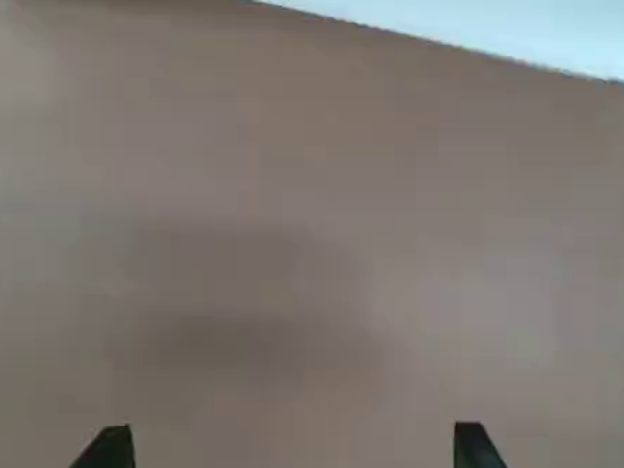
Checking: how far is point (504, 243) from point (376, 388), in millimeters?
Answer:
Somewhere around 127 millimeters.
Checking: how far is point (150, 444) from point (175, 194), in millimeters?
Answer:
Somewhere around 165 millimeters.
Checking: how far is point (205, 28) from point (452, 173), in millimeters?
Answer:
Somewhere around 196 millimeters.
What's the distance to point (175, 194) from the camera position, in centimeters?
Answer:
36.8 centimeters or so.
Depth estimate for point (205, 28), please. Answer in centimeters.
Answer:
Roughly 37.7 centimeters.
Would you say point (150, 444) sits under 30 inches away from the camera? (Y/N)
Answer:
Y
